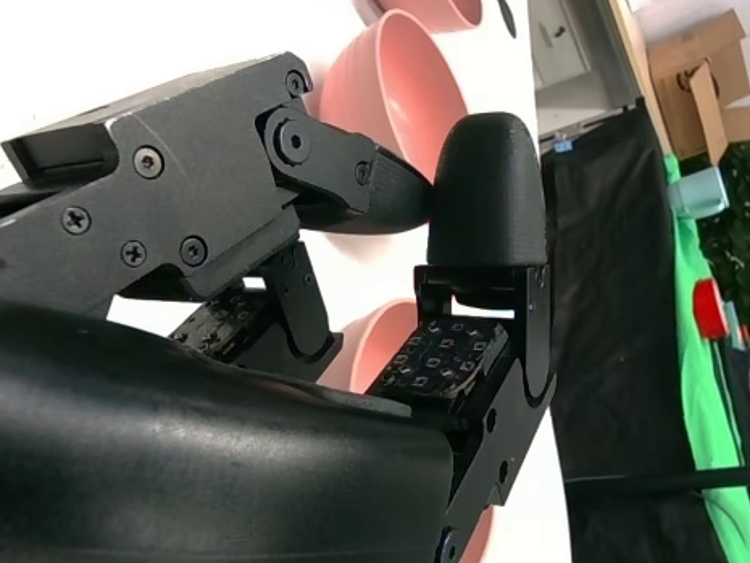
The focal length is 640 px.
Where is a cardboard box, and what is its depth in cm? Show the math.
Location: (699, 73)
Opposite edges: (690, 29), (725, 149)
Size in the image = √((725 - 690)² + (149 - 29)²) = 125 px
Physical size ≈ 42.2 cm
Depth = focal length × physical size / size in the image = 640 × 42.2 / 125 = 216.1 cm
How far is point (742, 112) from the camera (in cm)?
232.8
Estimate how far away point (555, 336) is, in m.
1.010
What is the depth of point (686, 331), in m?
0.923
